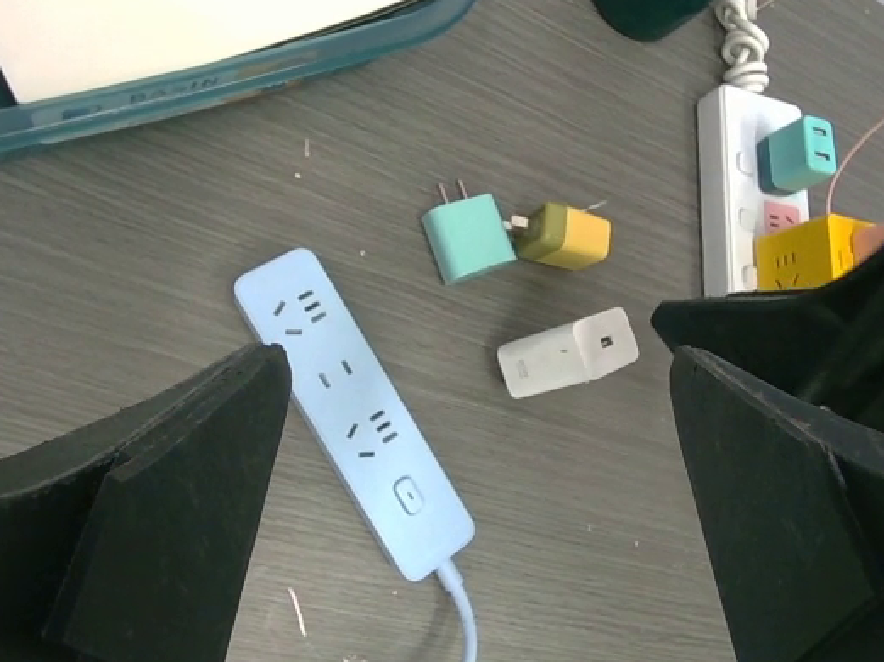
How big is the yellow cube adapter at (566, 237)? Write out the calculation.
Actual span ≈ 5.9 cm
Edge pixels: (512, 223), (609, 248)
Apparent span = √((609 - 512)² + (248 - 223)²) = 100 px
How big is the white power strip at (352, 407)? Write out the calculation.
Actual span ≈ 17.3 cm
Edge pixels: (266, 263), (445, 563)
Apparent span = √((445 - 266)² + (563 - 263)²) = 349 px
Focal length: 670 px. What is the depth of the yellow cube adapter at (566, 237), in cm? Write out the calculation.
Depth = focal length · actual span / apparent span = 670 · 5.9 / 100 = 39.5 cm
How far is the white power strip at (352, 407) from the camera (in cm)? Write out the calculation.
Depth = focal length · actual span / apparent span = 670 · 17.3 / 349 = 33.2 cm
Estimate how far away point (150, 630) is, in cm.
9.0
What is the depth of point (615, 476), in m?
0.407
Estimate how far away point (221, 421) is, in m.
0.112
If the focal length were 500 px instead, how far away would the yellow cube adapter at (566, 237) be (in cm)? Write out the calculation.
Depth = focal length · actual span / apparent span = 500 · 5.9 / 100 = 29.5 cm
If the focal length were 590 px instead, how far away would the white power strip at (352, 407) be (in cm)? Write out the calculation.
Depth = focal length · actual span / apparent span = 590 · 17.3 / 349 = 29.2 cm
